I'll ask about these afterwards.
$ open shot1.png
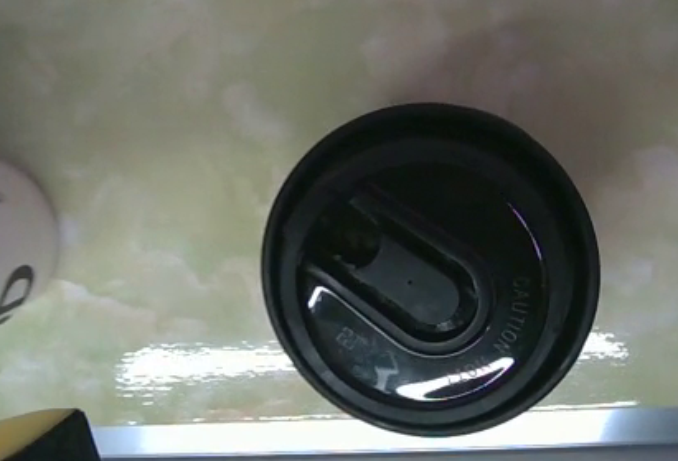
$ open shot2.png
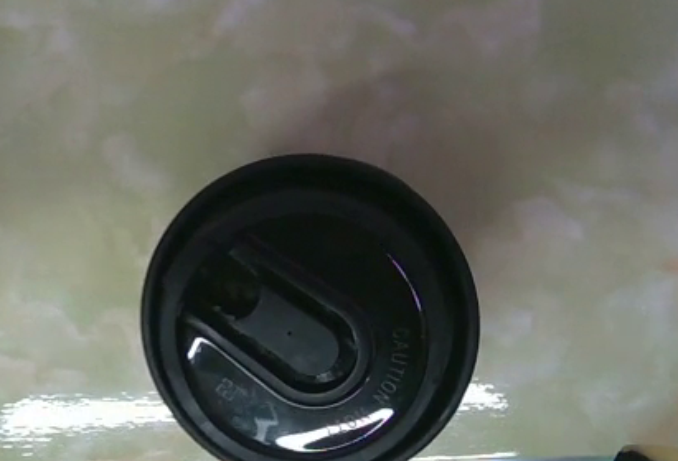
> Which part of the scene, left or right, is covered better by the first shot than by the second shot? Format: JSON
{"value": "left"}
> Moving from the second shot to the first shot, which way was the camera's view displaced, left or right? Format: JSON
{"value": "left"}
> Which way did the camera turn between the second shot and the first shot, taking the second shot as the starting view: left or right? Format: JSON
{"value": "left"}
